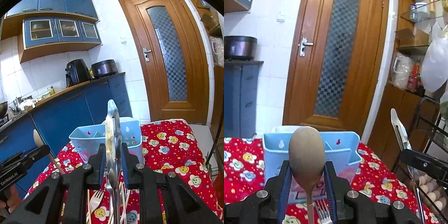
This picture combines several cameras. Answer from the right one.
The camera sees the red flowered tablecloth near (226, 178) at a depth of 0.249 m.
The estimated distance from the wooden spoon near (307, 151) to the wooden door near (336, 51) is 1.375 m.
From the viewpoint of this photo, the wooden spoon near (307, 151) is 0.103 m away.
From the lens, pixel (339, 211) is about 0.062 m away.
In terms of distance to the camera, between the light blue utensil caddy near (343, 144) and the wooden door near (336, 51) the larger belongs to the wooden door.
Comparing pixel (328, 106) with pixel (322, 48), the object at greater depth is pixel (328, 106).
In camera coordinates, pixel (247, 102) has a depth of 1.122 m.
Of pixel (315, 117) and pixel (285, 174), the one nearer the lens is pixel (285, 174).
